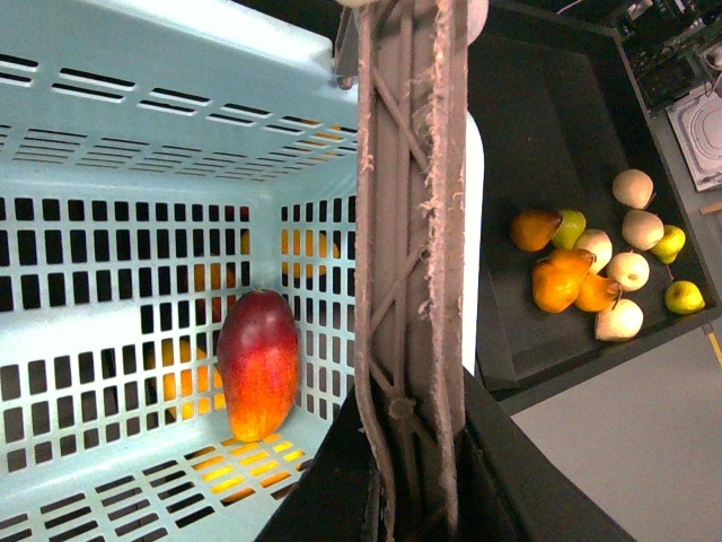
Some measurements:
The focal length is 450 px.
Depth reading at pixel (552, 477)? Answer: 2.5 in
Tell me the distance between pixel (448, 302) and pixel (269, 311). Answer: 10.9 in
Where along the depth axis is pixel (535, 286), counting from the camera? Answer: 30.0 in
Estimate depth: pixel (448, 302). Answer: 2.7 in
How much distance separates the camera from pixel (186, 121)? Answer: 7.9 in
